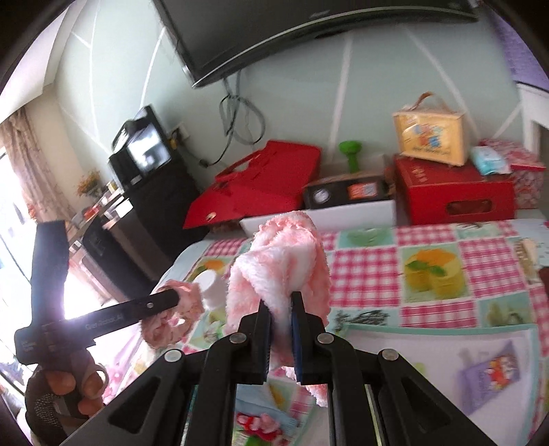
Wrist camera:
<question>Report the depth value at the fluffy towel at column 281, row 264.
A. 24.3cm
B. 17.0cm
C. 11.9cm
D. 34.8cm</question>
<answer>C.</answer>
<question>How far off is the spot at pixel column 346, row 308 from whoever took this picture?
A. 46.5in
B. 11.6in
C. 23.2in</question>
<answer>B.</answer>
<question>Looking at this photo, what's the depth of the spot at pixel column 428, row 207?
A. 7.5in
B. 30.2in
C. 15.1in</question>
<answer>C.</answer>
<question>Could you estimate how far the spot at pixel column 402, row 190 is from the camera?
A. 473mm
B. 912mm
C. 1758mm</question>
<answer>A.</answer>
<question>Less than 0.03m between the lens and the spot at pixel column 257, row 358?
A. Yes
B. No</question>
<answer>B.</answer>
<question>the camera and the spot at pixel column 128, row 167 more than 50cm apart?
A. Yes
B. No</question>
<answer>A.</answer>
